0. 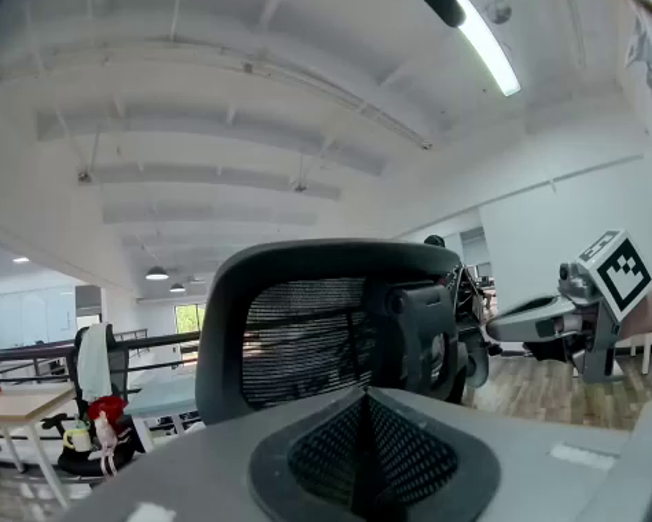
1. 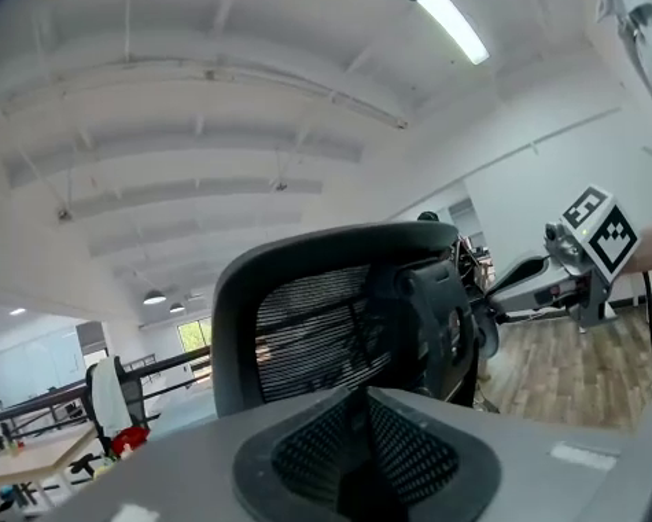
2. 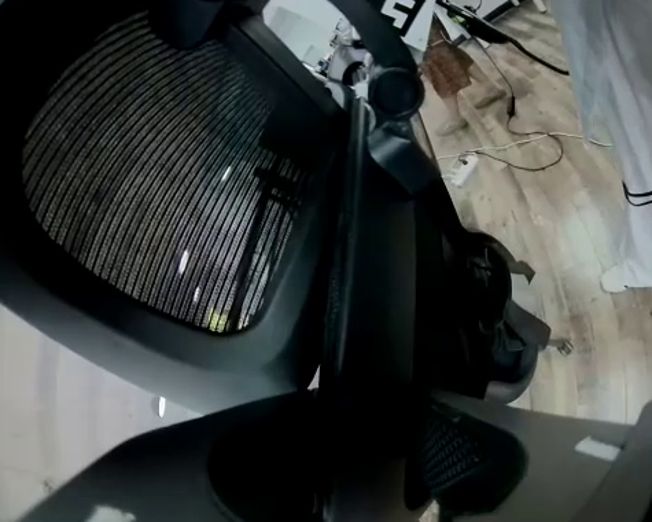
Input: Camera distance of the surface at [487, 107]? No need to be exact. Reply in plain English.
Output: Seen from the camera, the surface at [487, 107] lies at a depth of 1.0 meters.
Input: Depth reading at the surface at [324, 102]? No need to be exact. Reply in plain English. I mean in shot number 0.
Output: The estimated depth of the surface at [324, 102] from the camera is 2.6 meters.
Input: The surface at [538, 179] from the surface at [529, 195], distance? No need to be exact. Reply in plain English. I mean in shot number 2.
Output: The straight-line distance between the surface at [538, 179] and the surface at [529, 195] is 0.1 meters.
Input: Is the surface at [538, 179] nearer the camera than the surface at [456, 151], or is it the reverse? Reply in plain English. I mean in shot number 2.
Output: Looking at the surface at [538, 179] and the surface at [456, 151], what sits nearer the lens is the surface at [538, 179].
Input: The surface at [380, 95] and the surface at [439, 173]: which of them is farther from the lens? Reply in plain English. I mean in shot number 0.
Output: Between the surface at [439, 173] and the surface at [380, 95], the one that lies farther from the camera is the surface at [439, 173].
